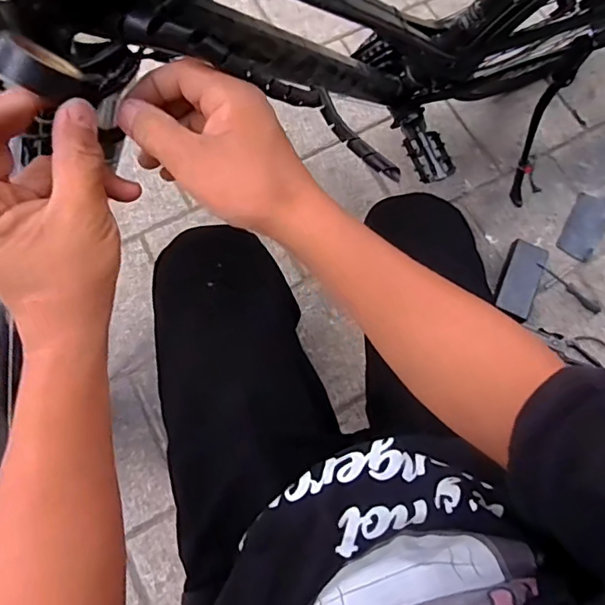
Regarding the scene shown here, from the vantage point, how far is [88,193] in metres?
0.307

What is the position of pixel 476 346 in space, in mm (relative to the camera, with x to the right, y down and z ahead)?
(118, 28, 351)

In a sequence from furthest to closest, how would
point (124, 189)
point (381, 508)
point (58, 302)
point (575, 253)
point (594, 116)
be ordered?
point (594, 116), point (575, 253), point (381, 508), point (124, 189), point (58, 302)

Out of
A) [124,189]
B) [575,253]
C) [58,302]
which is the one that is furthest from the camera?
[575,253]

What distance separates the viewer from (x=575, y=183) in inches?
43.94

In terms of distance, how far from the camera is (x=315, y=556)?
0.424m

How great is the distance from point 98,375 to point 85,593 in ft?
0.408

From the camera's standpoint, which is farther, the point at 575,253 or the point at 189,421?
the point at 575,253

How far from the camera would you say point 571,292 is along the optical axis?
1.042 metres

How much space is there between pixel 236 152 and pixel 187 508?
341 mm

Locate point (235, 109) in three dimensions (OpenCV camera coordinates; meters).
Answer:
(-0.041, -0.121, 0.316)

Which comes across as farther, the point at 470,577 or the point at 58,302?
the point at 470,577

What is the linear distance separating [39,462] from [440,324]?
0.257 m

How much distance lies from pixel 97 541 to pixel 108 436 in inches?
2.42

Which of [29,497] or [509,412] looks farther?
[509,412]

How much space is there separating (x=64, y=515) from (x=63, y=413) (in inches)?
2.30

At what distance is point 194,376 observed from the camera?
49.9cm

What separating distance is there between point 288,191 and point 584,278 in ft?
3.107

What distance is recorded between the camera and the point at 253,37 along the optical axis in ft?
1.472

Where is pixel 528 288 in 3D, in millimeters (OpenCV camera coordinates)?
(458, -31, 1032)

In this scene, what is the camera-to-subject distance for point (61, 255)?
0.301 m

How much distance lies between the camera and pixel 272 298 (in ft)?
1.824

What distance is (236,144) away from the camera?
0.317 meters
